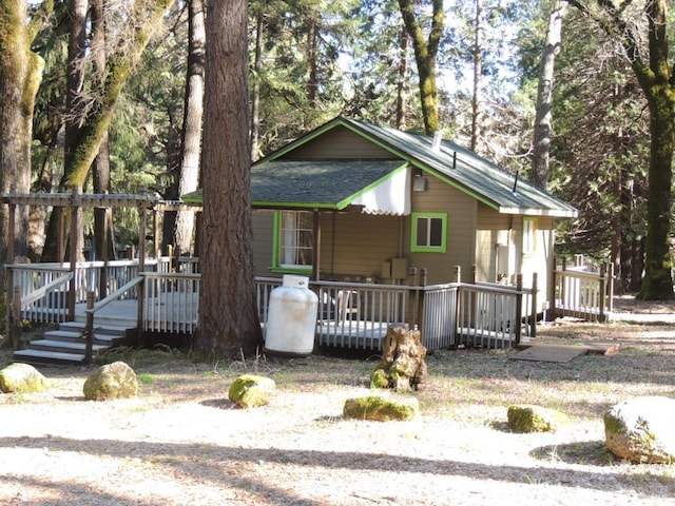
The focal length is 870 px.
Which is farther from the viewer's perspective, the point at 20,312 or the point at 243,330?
the point at 20,312

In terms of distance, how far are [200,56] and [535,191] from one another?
29.5 feet

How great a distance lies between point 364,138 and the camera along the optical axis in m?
18.8

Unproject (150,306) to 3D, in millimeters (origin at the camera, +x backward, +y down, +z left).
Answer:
(-15484, 949, 3337)

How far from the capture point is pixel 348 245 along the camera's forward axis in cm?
1808

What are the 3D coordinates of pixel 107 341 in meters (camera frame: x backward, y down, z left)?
(-14.93, 1.51, 3.96)

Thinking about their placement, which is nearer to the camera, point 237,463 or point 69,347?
point 237,463

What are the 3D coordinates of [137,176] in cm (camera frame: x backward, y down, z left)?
(-3331, -293, 766)

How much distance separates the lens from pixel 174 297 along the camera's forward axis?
1648cm

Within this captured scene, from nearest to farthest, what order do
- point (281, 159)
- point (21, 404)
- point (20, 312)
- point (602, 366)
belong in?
point (21, 404) < point (602, 366) < point (20, 312) < point (281, 159)

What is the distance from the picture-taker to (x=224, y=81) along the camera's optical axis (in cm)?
1309

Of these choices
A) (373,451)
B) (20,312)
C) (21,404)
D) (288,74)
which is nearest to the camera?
(373,451)

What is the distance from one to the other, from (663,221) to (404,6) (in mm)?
11162

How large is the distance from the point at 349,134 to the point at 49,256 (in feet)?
28.8

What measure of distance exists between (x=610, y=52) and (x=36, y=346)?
60.6 ft

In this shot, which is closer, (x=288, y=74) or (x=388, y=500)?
(x=388, y=500)

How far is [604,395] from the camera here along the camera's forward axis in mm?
10352

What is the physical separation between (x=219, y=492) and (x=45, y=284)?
11171 millimetres

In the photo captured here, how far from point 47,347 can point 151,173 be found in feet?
79.3

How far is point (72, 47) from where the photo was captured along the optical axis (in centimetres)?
2150

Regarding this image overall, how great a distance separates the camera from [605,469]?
22.9 feet

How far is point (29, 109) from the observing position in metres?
18.4

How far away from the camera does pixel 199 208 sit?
60.3 feet
